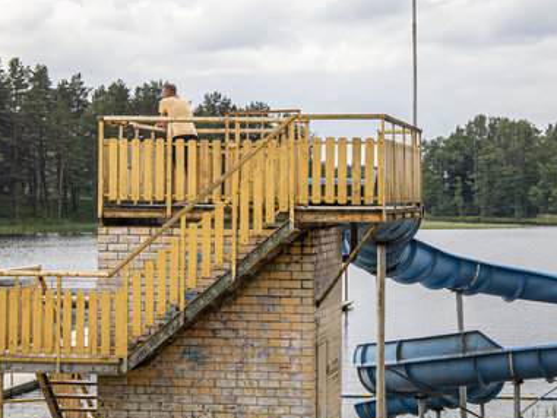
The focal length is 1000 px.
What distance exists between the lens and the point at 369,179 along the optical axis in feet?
48.2

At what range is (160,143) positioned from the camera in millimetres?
15441

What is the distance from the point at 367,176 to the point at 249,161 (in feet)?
5.76

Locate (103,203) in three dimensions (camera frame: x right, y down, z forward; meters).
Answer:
(-2.70, -0.08, 15.39)

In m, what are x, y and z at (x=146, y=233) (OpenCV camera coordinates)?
(-2.03, 0.37, 15.42)

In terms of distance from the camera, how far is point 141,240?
50.7 feet

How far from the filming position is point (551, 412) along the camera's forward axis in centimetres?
2888

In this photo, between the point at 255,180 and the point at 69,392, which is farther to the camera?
the point at 69,392

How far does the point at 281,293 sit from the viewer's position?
14.9m

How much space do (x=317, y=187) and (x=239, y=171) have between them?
118 cm

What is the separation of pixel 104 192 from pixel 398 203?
4.60m

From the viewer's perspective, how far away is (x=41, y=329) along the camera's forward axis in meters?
14.2

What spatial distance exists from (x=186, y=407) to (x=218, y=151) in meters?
3.91

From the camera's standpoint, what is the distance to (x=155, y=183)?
15.5m

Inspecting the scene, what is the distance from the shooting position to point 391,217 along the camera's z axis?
589 inches

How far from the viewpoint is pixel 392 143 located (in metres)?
15.2

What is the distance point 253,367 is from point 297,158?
3.19m

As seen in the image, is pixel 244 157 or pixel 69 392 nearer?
pixel 244 157

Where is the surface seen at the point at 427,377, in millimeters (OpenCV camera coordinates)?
(3188, 3610, 21261)

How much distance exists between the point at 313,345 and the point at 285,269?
3.97 ft

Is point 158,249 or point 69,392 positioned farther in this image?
point 69,392
